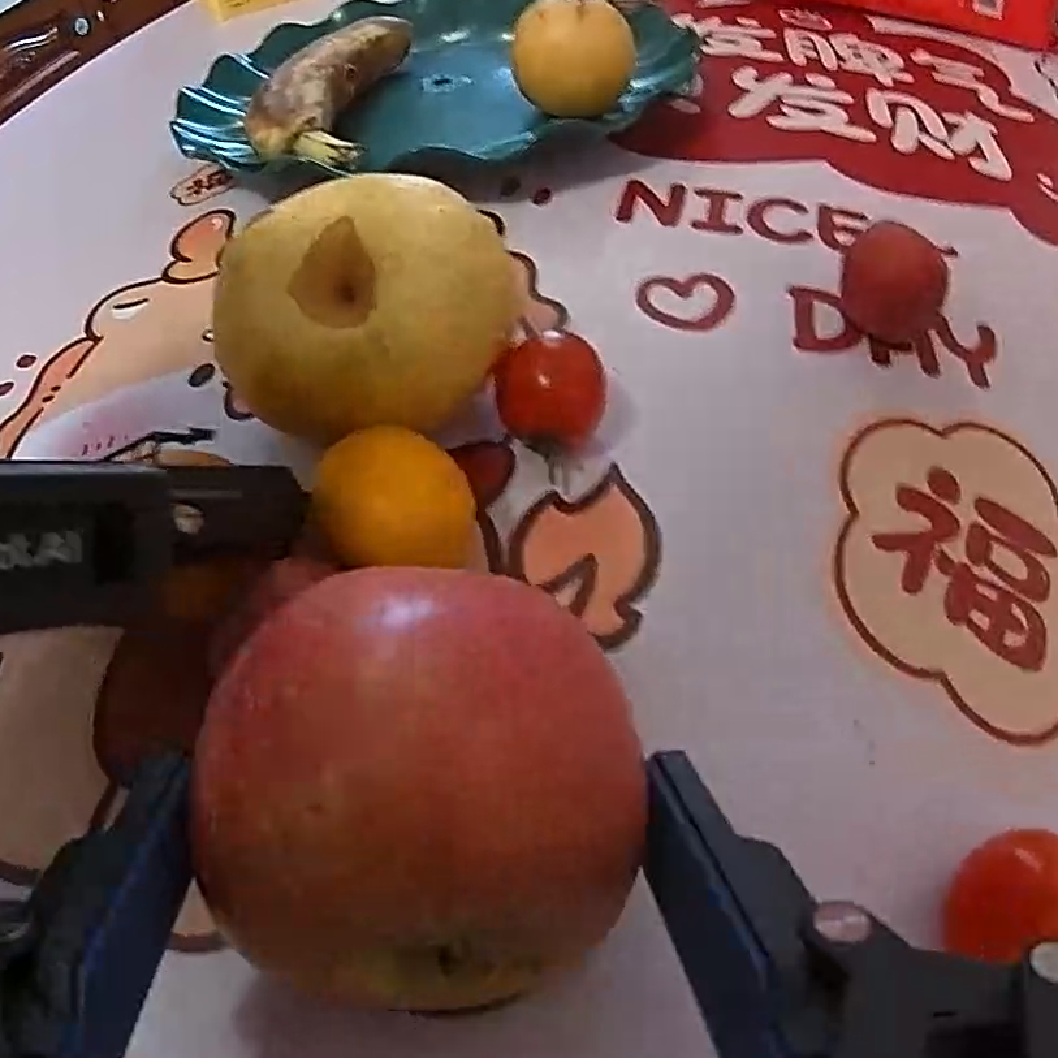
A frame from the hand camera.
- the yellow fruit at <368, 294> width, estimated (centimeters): 7.0
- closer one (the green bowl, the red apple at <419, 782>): red apple
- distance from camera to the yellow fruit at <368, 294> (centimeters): 16.5
